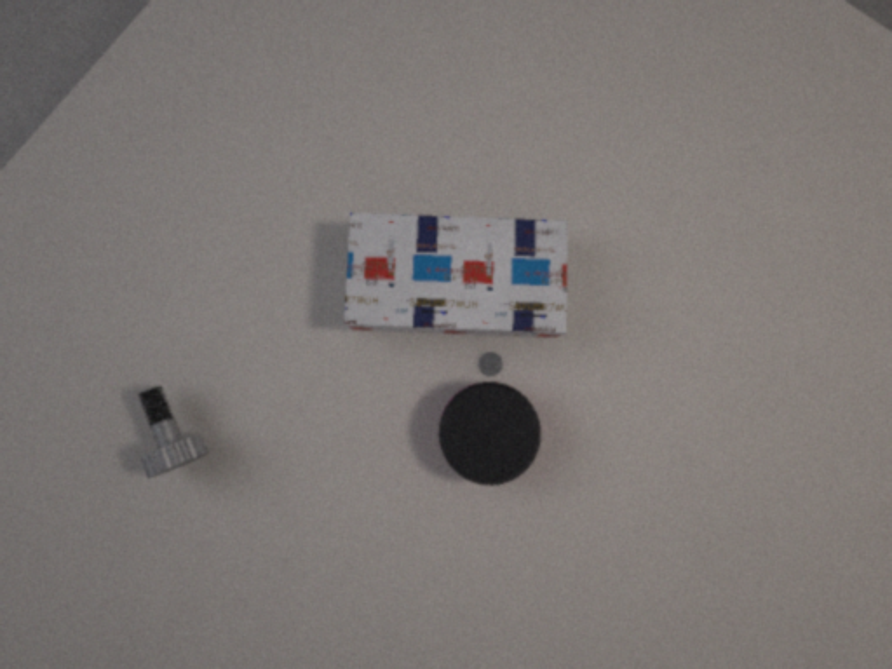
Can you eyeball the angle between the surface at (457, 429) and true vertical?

about 90 deg

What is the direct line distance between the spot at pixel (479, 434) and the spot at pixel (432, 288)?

about 13 centimetres

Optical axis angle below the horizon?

about 84 deg

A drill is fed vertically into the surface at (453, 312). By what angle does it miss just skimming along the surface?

about 90 deg

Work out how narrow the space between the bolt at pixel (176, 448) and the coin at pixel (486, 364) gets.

about 24 centimetres

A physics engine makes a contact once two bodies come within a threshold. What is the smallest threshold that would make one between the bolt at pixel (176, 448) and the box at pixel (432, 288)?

about 15 centimetres

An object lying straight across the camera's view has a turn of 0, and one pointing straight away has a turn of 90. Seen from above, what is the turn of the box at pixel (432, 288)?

about 2 deg

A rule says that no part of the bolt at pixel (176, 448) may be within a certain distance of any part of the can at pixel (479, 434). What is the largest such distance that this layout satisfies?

about 20 centimetres

